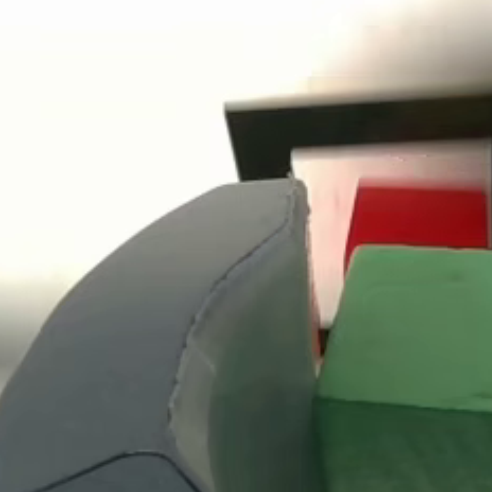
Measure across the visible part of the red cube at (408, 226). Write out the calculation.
Physical span ≈ 4.0 cm
Edge pixels: (350, 226), (488, 226)
Apparent span = 488 - 350 = 138 px
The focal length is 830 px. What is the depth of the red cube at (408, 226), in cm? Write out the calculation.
Distance from the camera = focal length × physical span / apparent span = 830 × 4.0 / 138 = 24.1 cm
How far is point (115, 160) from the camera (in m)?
0.269
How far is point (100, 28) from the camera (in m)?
0.241
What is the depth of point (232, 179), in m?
0.267
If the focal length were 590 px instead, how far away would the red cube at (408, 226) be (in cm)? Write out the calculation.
Distance from the camera = focal length × physical span / apparent span = 590 × 4.0 / 138 = 17.1 cm
